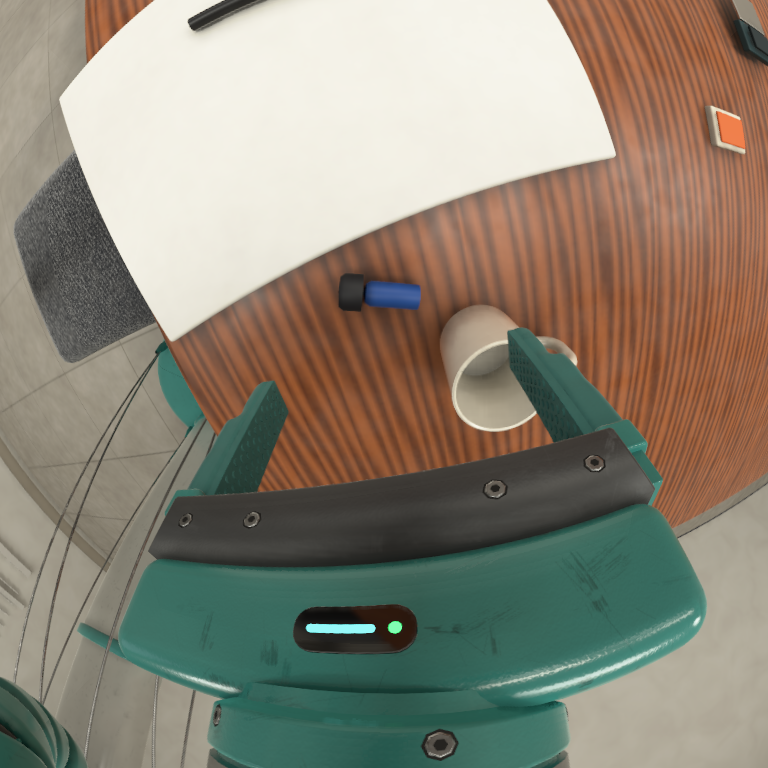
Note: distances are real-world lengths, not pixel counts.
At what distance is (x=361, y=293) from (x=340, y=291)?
0.056 feet

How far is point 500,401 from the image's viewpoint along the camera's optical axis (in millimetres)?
280

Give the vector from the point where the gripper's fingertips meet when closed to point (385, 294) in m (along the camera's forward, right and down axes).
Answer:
(0.111, -0.002, -0.068)

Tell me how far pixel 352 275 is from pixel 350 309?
0.093ft

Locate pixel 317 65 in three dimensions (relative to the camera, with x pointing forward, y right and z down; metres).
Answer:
(0.171, -0.052, -0.251)

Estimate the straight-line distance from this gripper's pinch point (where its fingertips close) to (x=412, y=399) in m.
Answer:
0.196

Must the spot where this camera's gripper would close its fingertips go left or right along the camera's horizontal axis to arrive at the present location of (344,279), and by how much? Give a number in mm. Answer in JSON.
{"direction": "left", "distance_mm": 35}

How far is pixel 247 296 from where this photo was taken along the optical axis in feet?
0.946

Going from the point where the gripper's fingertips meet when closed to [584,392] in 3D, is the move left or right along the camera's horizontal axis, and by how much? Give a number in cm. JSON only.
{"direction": "right", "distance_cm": 5.9}

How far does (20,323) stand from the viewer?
1032 millimetres

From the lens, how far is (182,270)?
26.1cm

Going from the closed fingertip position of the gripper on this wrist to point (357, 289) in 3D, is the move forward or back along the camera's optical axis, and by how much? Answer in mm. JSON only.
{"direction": "forward", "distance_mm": 103}

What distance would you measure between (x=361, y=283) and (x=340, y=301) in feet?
0.073

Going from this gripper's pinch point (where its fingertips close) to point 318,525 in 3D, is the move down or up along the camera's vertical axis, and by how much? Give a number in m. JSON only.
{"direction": "down", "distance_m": 0.032}

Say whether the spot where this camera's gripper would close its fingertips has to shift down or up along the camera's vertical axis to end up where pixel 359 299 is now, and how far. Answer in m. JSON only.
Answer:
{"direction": "up", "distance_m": 0.063}

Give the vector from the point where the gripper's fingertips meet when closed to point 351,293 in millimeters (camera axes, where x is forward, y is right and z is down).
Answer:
(103, -29, -67)

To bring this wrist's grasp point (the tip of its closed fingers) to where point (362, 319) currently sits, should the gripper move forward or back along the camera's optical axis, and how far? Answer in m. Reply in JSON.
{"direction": "forward", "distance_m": 0.148}

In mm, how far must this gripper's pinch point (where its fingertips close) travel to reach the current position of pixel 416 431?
225

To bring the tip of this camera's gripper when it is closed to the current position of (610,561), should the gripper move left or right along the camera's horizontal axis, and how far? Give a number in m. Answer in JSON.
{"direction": "right", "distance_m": 0.031}

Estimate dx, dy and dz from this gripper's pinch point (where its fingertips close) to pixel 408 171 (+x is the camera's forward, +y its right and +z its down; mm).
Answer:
(69, 16, -161)
